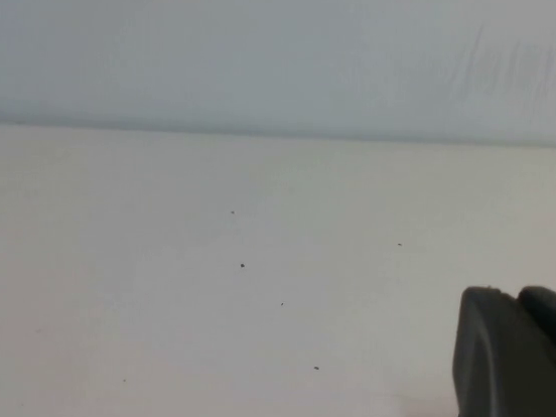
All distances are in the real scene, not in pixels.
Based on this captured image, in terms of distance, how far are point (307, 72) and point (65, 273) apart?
366mm

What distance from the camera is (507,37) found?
687 mm

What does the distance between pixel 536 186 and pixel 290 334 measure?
0.38 meters

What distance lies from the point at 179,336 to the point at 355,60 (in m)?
0.41

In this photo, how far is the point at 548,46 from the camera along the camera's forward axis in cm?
69.5

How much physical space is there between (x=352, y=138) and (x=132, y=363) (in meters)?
0.45

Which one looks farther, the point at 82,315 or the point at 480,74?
the point at 480,74

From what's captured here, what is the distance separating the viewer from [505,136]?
75.2cm

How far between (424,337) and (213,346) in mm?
142

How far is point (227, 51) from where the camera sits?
26.79 inches

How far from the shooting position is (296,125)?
734 mm

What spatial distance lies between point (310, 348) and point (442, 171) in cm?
36.0

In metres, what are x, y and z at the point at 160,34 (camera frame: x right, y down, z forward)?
(-0.128, -0.191, 0.668)

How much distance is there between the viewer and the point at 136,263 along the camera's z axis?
482 millimetres

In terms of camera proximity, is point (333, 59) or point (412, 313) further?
point (333, 59)

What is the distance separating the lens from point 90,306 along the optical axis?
16.97 inches

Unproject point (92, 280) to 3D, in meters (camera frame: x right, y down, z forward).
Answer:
(-0.140, 0.054, 0.460)

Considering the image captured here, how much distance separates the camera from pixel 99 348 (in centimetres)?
39.3

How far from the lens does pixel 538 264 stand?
1.666 feet

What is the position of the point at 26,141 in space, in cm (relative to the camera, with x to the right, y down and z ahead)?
(-29.3, -7.8, 71.5)

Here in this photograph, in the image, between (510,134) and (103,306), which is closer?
(103,306)
